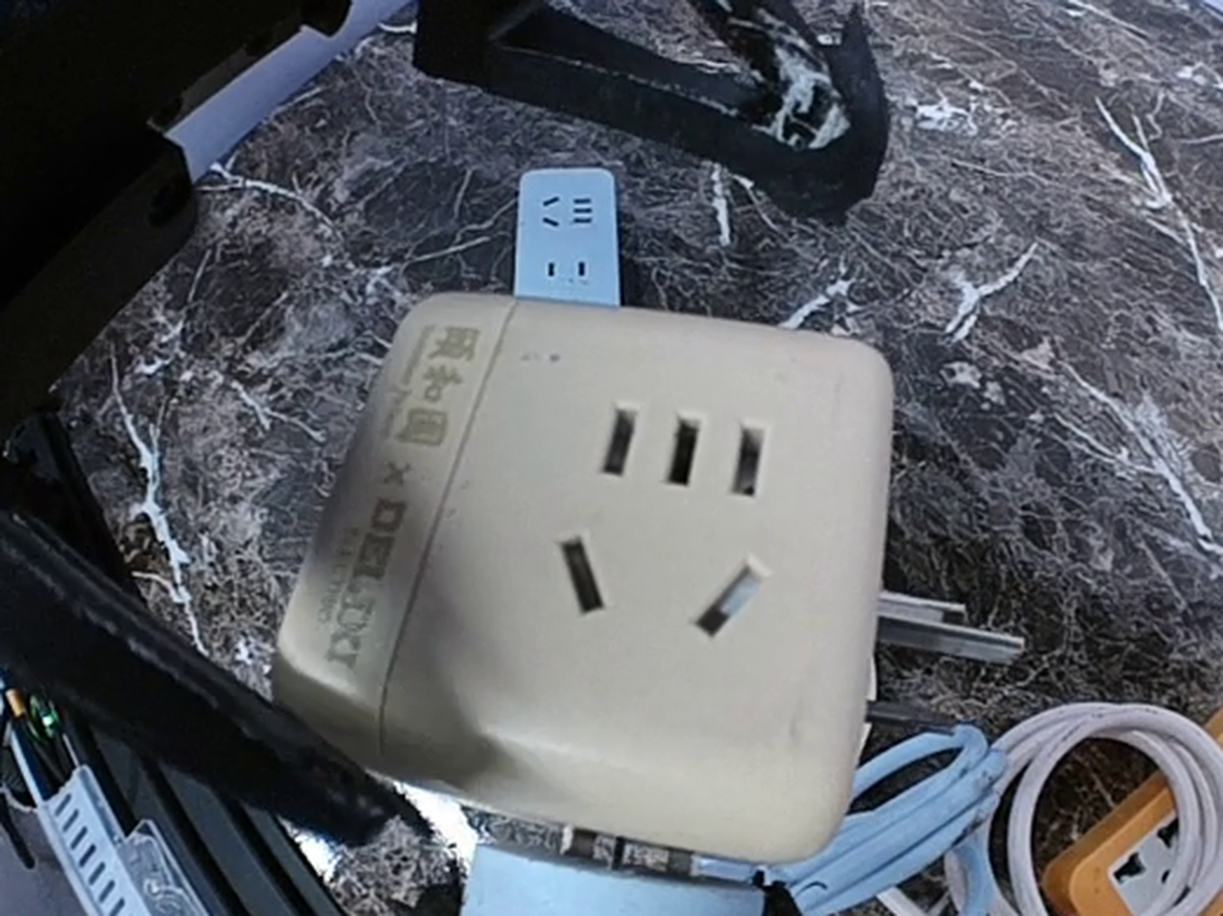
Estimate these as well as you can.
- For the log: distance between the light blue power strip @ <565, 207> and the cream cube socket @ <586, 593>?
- around 31.0 centimeters
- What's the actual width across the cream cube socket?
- around 5.4 centimeters
